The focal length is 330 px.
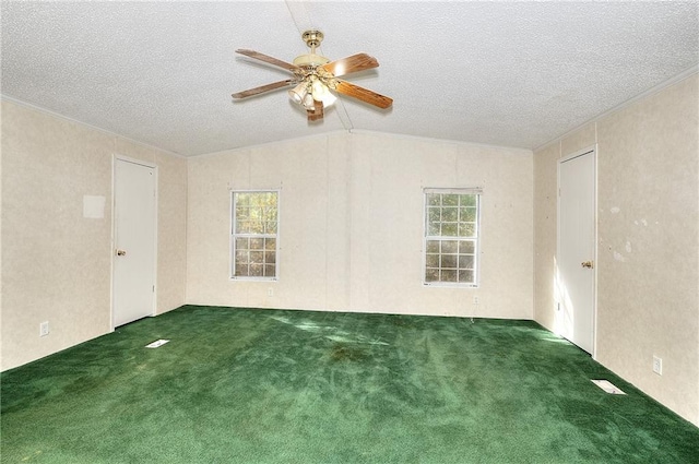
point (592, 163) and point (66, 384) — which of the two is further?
point (592, 163)

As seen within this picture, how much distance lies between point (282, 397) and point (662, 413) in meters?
2.74

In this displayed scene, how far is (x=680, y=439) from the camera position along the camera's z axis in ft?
6.73

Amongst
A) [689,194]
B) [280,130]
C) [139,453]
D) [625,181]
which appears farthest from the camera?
[280,130]

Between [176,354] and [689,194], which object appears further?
[176,354]

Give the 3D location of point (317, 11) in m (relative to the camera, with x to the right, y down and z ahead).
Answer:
(-0.21, -1.41, 2.09)

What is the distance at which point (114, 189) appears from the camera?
406cm

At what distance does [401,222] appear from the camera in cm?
498

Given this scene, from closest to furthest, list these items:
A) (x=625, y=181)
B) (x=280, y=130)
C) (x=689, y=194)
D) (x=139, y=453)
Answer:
(x=139, y=453) → (x=689, y=194) → (x=625, y=181) → (x=280, y=130)

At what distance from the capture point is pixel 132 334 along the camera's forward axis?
3.92 m

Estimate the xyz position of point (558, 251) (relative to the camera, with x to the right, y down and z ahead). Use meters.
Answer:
(2.58, 0.24, 4.06)

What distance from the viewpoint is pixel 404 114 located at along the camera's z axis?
3.98 metres

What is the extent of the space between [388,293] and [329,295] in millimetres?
911

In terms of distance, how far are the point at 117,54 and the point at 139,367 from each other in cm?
262

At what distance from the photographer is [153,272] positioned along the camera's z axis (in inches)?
187

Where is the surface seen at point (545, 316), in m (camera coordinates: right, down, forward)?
(2.63, 1.13, 4.41)

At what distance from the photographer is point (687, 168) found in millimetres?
2309

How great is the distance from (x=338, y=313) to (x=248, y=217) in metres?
2.13

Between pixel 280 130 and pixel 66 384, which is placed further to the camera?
pixel 280 130

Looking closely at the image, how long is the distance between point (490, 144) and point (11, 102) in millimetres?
5393

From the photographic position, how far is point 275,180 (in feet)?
17.2

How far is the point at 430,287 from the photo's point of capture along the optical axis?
495 cm

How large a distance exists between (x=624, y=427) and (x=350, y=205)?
12.5 ft
